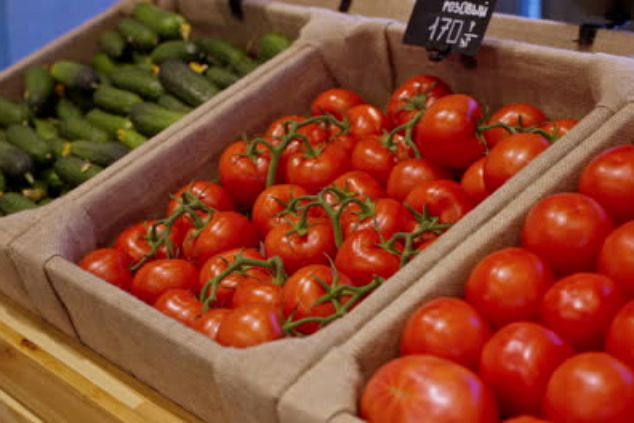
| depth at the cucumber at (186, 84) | 162.5 cm. |
